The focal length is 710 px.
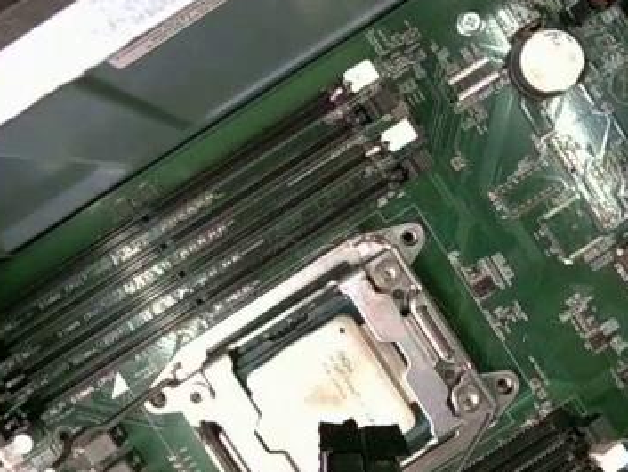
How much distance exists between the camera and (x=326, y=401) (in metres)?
0.219

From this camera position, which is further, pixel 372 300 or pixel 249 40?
pixel 372 300

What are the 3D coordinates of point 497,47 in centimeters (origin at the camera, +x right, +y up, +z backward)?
(5.8, 6.0, -21.8)

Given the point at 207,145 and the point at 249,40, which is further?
the point at 207,145

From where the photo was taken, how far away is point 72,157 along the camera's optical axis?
0.160 meters

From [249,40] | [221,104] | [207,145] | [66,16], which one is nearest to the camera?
[66,16]

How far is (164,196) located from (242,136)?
1.22 inches

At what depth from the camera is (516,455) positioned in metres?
0.225

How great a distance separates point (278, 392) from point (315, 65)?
0.333 feet

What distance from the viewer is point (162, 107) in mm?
164

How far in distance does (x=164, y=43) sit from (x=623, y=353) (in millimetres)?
179

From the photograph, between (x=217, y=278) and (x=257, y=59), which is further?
(x=217, y=278)

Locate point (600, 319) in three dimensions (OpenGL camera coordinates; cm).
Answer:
(9.1, -2.6, -22.6)

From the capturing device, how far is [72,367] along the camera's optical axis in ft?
0.739

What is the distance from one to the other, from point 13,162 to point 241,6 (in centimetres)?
5.7

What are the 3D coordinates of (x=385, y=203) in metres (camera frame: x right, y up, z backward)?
(0.022, 0.010, -0.222)

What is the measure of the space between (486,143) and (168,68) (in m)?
0.119

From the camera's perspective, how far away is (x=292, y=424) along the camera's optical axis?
0.220 meters

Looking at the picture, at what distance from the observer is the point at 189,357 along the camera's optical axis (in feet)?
0.736

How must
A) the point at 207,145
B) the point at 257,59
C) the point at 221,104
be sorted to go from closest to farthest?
the point at 257,59
the point at 221,104
the point at 207,145

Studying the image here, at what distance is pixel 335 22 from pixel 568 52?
0.248ft

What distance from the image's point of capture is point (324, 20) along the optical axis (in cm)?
18.0

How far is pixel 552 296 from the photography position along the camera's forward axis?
0.738ft
